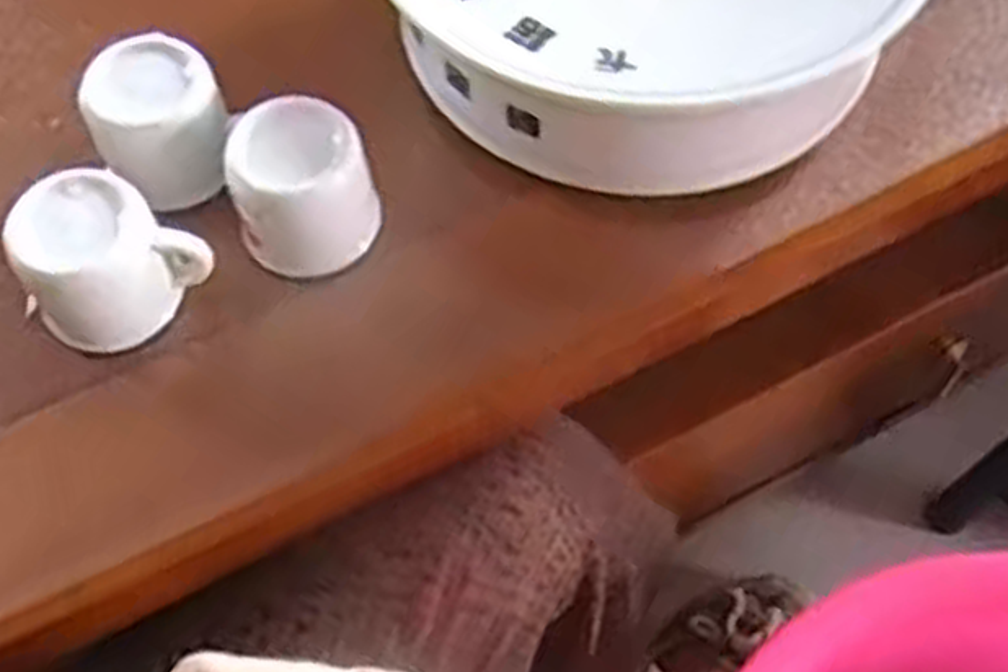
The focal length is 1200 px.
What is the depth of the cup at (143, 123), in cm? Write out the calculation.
Edges: (158, 32), (158, 213)
Physical size ≈ 7.1 cm
Size in pixels = 213 − 32 = 181 px
Depth = focal length × physical size / size in pixels = 1200 × 7.1 / 181 = 47.1 cm
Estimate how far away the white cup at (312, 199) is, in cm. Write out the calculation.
Edges: (303, 95), (303, 281)
Physical size ≈ 7.1 cm
Size in pixels = 281 − 95 = 186 px
Depth = focal length × physical size / size in pixels = 1200 × 7.1 / 186 = 45.8 cm
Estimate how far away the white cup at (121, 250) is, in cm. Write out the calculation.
Edges: (16, 200), (172, 322)
Physical size ≈ 7.4 cm
Size in pixels = √((172 − 16)² + (322 − 200)²) = 198 px
Depth = focal length × physical size / size in pixels = 1200 × 7.4 / 198 = 44.8 cm
